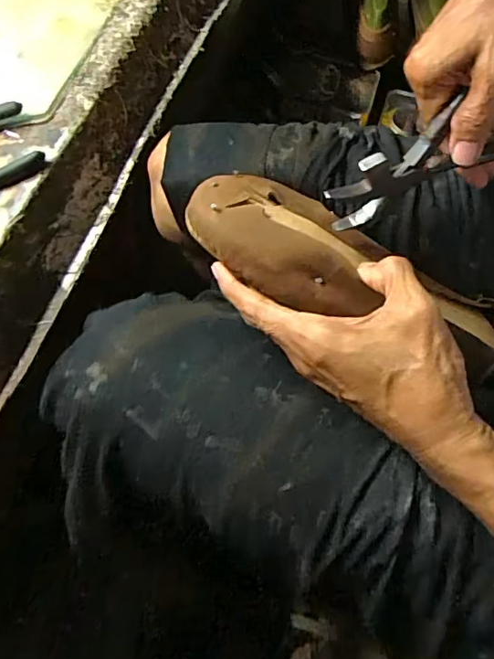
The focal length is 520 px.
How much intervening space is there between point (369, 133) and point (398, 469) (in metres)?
0.259

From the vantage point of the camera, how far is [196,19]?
1.599ft

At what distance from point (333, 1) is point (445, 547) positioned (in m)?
0.892

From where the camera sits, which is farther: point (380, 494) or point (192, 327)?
point (192, 327)

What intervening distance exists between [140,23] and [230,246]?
0.818 feet

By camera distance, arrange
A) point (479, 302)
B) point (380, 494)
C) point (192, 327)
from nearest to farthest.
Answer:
1. point (380, 494)
2. point (192, 327)
3. point (479, 302)

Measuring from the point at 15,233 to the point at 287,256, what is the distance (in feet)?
0.663

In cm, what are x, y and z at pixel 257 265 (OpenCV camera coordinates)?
(0.9, -4.6, 34.7)

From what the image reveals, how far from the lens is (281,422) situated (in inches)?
13.41

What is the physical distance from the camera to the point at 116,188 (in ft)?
1.490

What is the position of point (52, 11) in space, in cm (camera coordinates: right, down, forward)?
(-17.4, -28.7, 43.9)

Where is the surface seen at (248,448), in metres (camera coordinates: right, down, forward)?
(0.005, 0.063, 0.338)

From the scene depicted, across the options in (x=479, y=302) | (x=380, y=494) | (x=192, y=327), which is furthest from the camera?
(x=479, y=302)

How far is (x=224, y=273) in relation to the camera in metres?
0.359

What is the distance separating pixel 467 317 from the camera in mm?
410

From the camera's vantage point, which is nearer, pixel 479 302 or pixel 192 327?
pixel 192 327

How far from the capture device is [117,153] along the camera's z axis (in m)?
0.461

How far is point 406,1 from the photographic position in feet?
2.722

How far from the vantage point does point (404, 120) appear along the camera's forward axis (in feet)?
2.490

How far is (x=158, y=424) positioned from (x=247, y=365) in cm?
6.2

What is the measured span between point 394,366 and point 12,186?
0.305m

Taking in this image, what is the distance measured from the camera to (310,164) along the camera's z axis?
39.2 centimetres
